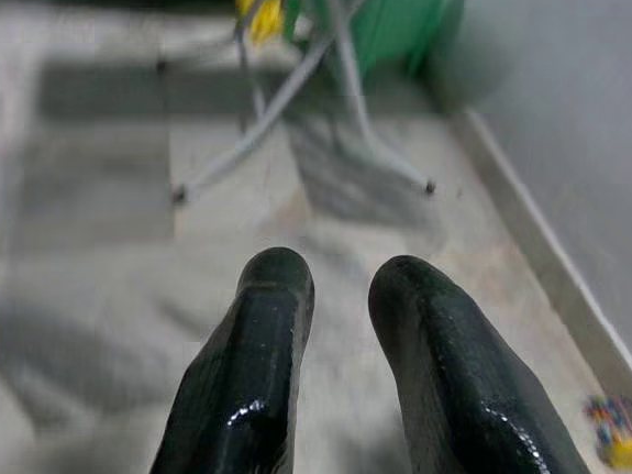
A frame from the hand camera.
Question: What is the distance between the camera and the surface at x=512, y=361?
Answer: 6.3 centimetres

Question: Which one is more in the foreground, the surface at x=294, y=211 or the surface at x=484, y=140?
Answer: The surface at x=294, y=211

Question: Who's farther from the camera here, the surface at x=2, y=156 or the surface at x=24, y=434?
Answer: The surface at x=2, y=156

